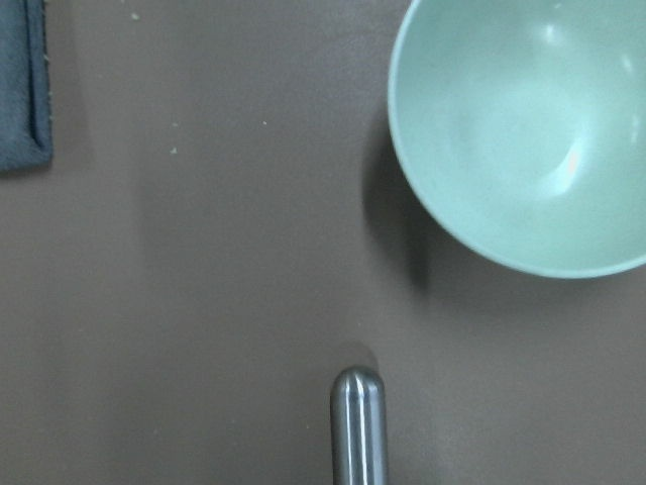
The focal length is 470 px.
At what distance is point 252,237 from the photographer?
0.233 m

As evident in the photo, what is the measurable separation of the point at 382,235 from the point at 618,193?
10.5 centimetres

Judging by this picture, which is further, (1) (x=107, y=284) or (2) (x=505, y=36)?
(1) (x=107, y=284)

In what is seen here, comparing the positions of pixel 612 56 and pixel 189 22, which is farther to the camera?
pixel 189 22

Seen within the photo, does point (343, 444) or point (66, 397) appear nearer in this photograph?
point (343, 444)

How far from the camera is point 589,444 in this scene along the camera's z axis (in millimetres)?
231

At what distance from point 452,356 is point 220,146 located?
15.5cm

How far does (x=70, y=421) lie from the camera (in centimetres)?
23.8

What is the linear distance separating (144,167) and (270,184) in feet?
0.207

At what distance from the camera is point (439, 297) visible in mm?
231

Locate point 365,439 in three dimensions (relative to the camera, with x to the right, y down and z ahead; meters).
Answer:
(0.019, 0.091, 0.214)

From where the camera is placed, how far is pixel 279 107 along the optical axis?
23.1 centimetres

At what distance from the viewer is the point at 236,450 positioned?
236 mm

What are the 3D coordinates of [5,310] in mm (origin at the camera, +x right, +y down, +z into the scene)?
(-163, 36, 237)

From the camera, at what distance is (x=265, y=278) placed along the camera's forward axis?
0.765 feet

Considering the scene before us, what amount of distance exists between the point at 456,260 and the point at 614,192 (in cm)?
7.4

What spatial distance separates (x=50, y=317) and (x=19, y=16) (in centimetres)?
14.7

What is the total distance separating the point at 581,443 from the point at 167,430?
0.682 feet

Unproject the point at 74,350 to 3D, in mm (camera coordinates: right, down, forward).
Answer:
(-127, 55, 237)

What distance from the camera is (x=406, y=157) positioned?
17.3cm

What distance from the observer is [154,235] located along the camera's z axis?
0.234m
